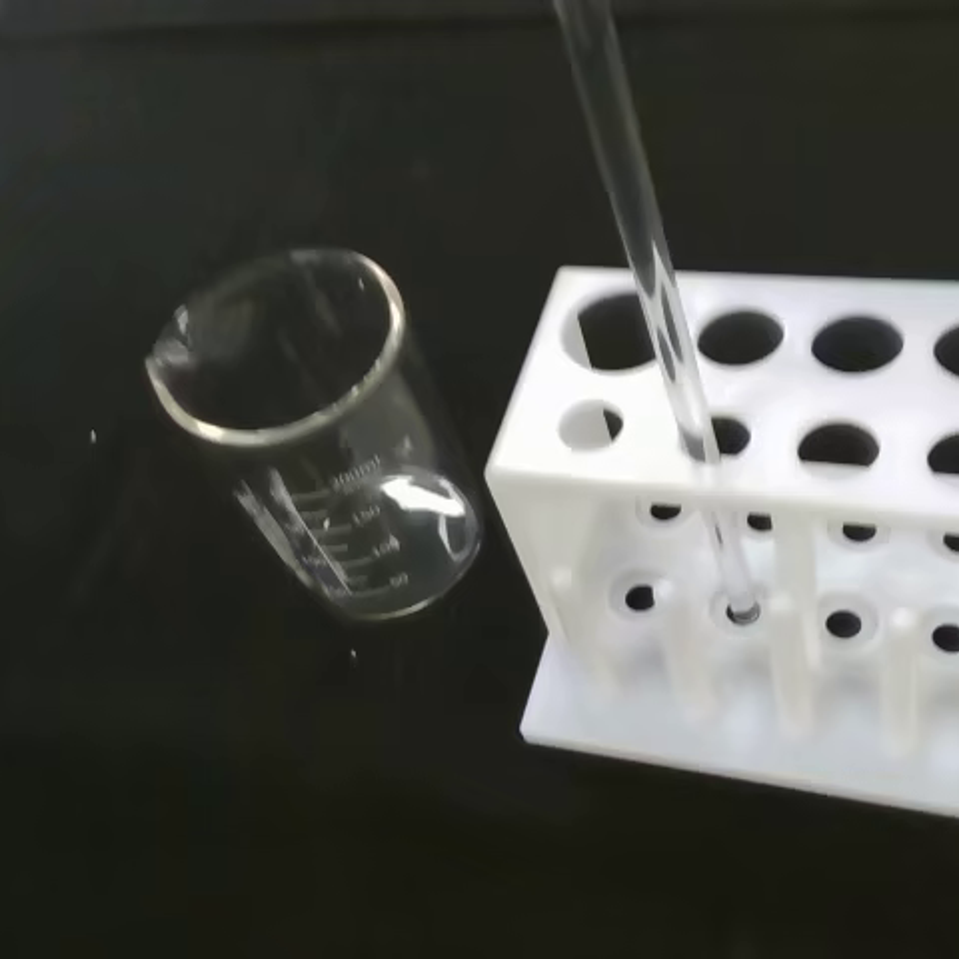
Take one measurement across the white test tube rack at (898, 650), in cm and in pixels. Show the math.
True size ≈ 13.0 cm
Edge pixels: (843, 794), (863, 281)
Size in the image = sqrt((863 - 843)^2 + (794 - 281)^2) = 513 px
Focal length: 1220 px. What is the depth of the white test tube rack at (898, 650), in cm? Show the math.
Depth = focal length * true size / size in the image = 1220 * 13.0 / 513 = 30.9 cm
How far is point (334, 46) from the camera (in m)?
0.56
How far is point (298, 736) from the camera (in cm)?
35.6
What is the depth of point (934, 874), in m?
0.30
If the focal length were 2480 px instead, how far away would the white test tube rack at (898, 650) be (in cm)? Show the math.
Depth = focal length * true size / size in the image = 2480 * 13.0 / 513 = 62.8 cm
